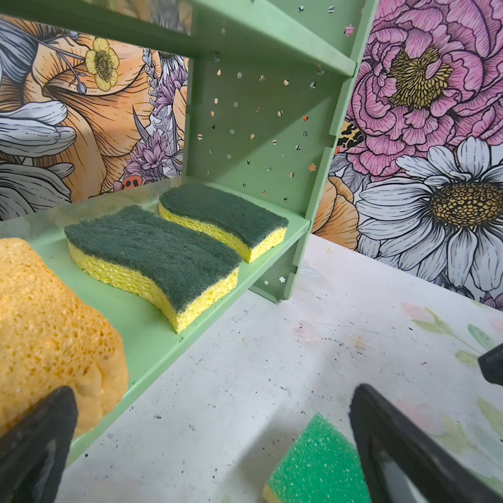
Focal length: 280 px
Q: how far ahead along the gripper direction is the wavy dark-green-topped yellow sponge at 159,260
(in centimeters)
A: Around 9.2 centimeters forward.
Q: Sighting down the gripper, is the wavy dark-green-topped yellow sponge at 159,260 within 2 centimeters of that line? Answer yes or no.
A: No
